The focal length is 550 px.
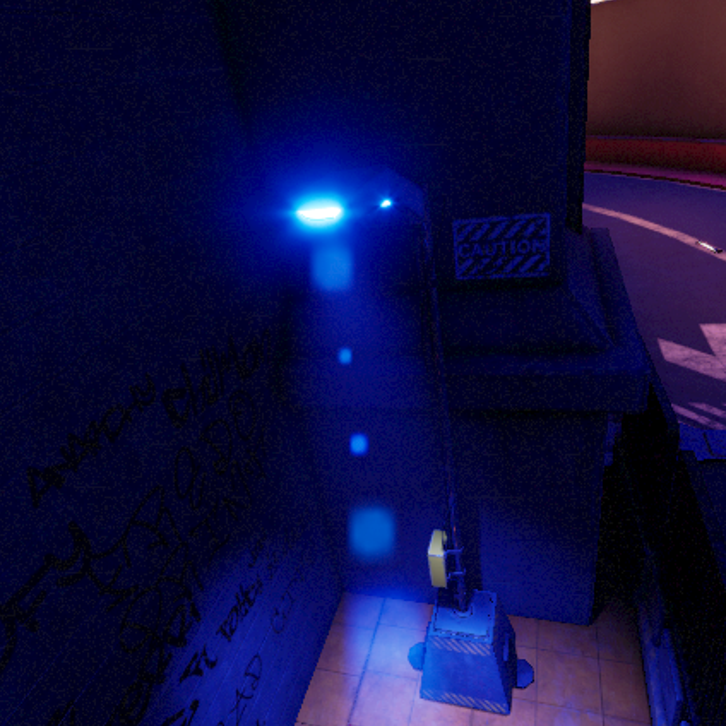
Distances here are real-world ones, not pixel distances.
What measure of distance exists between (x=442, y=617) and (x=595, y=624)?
2.25m

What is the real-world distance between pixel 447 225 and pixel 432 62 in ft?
4.53

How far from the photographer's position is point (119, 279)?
12.6 feet

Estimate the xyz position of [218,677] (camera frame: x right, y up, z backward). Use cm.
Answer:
(-134, -291, -486)

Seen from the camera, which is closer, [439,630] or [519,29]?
[519,29]

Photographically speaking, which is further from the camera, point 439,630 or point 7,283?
point 439,630

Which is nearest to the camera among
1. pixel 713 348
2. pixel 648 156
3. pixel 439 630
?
pixel 439 630

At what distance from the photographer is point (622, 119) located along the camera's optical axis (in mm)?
30842

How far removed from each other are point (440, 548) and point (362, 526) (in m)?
1.71

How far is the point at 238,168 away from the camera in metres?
5.39

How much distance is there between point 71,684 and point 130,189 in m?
3.35

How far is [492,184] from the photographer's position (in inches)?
203

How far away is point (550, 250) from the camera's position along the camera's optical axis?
17.4ft

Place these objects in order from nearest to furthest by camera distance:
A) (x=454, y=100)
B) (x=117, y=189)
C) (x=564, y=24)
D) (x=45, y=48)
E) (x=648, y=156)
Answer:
(x=45, y=48) < (x=117, y=189) < (x=564, y=24) < (x=454, y=100) < (x=648, y=156)

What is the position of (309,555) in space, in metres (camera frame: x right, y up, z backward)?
(-0.69, -2.47, -6.83)

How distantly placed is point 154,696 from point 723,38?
3165 centimetres

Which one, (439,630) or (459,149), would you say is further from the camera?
(439,630)

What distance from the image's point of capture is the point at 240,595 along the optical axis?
5.26 m

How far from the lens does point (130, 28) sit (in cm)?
402

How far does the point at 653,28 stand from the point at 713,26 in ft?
10.9

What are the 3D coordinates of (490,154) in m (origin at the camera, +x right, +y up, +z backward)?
(1.14, 1.85, -5.06)

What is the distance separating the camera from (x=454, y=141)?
16.7ft

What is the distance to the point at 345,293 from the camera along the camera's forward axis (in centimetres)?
613
